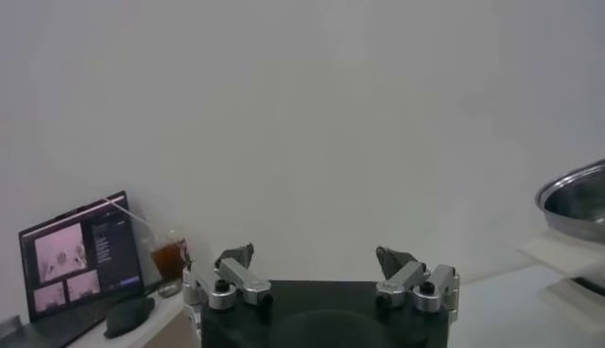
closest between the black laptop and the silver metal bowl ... the silver metal bowl
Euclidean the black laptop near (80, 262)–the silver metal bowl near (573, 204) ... 103 centimetres
